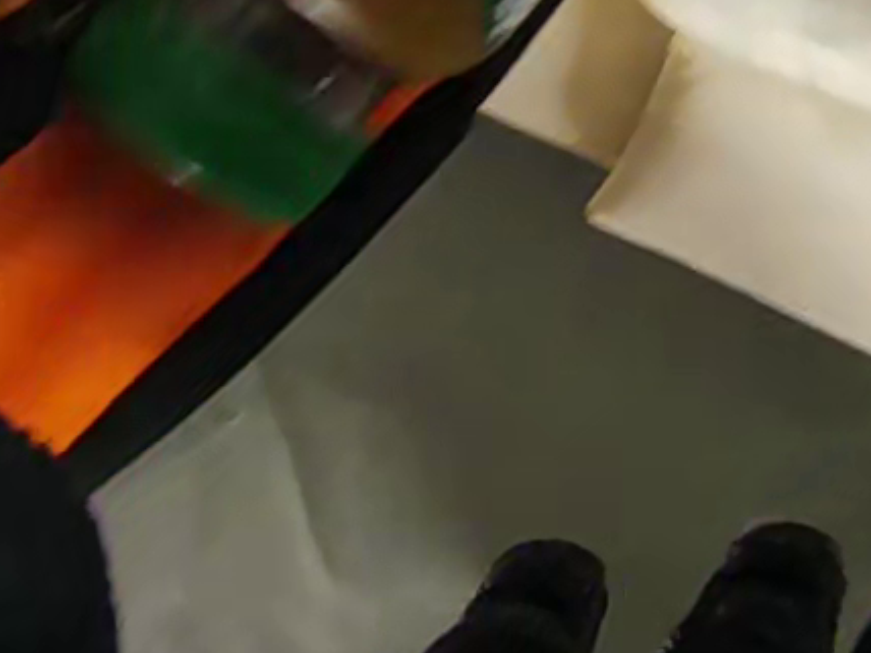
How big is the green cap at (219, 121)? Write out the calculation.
True size ≈ 3.6 cm
Opposite edges: (90, 24), (321, 198)
Size in the image = √((321 - 90)² + (198 - 24)²) = 289 px
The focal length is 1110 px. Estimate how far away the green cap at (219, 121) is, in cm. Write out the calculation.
Distance from the camera = focal length × true size / size in the image = 1110 × 3.6 / 289 = 13.8 cm
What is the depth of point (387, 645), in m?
0.686
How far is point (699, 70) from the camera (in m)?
0.770
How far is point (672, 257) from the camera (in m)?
0.733
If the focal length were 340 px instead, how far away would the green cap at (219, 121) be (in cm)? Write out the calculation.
Distance from the camera = focal length × true size / size in the image = 340 × 3.6 / 289 = 4.2 cm
